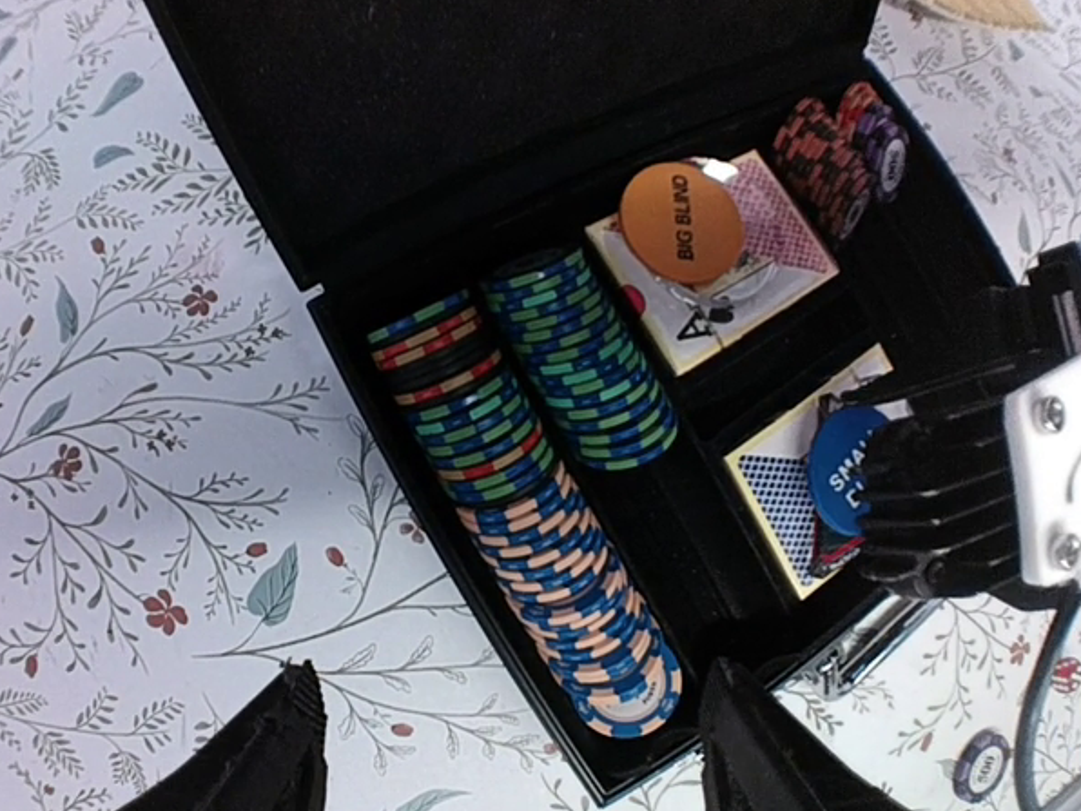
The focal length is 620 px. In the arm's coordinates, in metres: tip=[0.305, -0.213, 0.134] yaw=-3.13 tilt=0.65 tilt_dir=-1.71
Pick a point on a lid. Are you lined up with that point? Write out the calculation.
Lid: at (381, 100)
Where the gripper would land if lowered straight down: (480, 610)
Error right in the picture ~ -0.033 m
Error up in the picture ~ 0.150 m
Picture right, in the arm's axes = (cos(yaw), sin(yaw)) = (cos(-3.13), sin(-3.13)) = (-1.000, -0.012)
Picture up, in the arm's axes = (-sin(yaw), cos(yaw)) = (0.012, -1.000)
Move = error right * picture right + error up * picture up = -0.033 * (-1.000, -0.012) + 0.150 * (0.012, -1.000) = (0.035, -0.150) m
Target = tip + move = (0.305, -0.213) + (0.035, -0.150) = (0.340, -0.363) m
Length of the move = sqrt(0.035**2 + (-0.150)**2) = 0.154 m
Lined up (within 0.02 m)? 0.154 >= 0.02, so no
